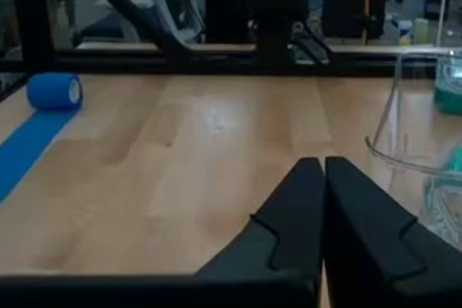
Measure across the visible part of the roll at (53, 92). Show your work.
True span ≈ 6.2 cm
Opposite edges: (28, 92), (81, 92)
Apparent span = 81 - 28 = 53 px
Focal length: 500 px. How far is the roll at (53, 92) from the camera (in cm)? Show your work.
Distance from the camera = focal length * true span / apparent span = 500 * 6.2 / 53 = 58.5 cm
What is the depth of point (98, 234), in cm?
38.6
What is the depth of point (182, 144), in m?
0.535
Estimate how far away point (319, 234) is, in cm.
7.2
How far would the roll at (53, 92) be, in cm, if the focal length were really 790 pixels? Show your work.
Distance from the camera = focal length * true span / apparent span = 790 * 6.2 / 53 = 92.4 cm
